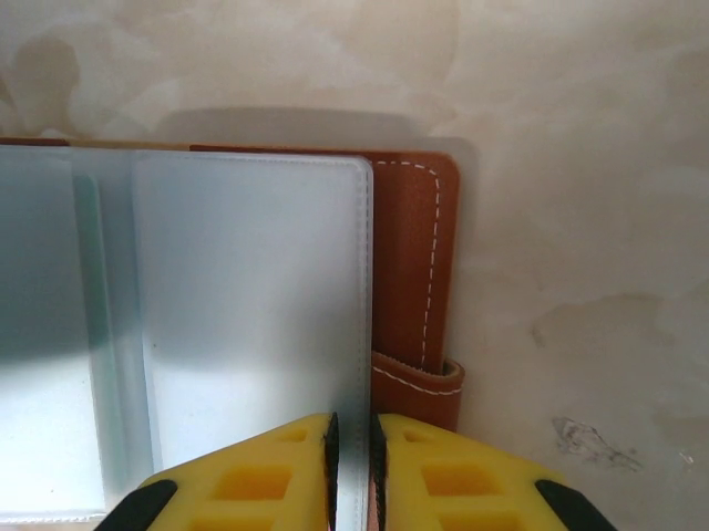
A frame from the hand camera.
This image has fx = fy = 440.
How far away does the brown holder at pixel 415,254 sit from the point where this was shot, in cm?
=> 8.5 cm
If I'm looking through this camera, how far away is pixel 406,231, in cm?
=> 8.4 cm
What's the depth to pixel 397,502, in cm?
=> 6.0 cm
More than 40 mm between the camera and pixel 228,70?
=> yes
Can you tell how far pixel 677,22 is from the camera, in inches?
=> 2.6 in
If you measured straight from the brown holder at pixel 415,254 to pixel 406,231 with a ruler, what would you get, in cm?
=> 0.5 cm
